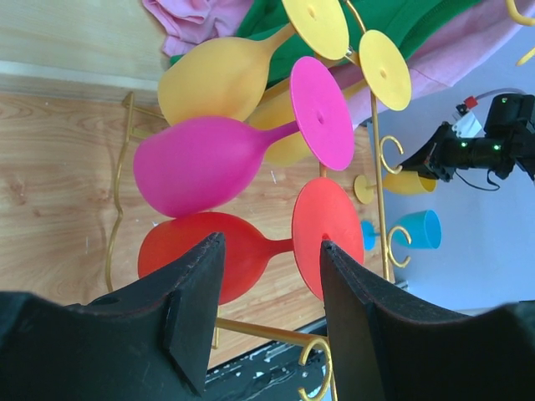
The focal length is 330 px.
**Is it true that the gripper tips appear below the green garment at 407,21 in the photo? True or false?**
True.

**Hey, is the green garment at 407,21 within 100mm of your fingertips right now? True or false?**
False.

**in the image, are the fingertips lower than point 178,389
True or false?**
False.

